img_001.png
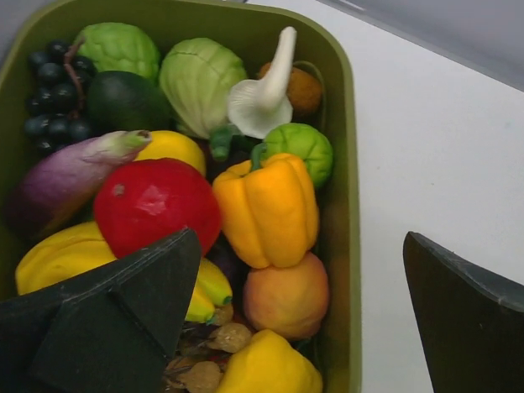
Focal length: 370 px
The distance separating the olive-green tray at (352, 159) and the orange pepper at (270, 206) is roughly 80 mm.
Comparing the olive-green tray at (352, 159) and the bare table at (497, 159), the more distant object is the bare table.
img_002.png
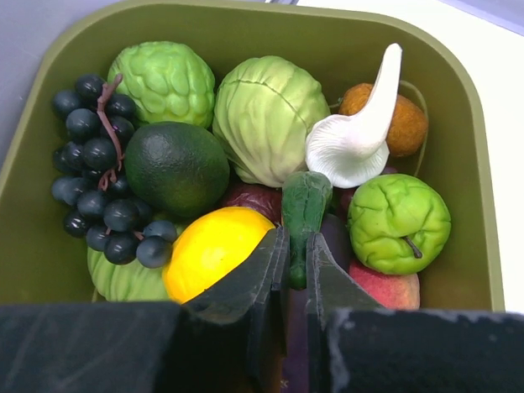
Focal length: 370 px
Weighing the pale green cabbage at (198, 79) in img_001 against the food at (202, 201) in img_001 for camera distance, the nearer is the food.
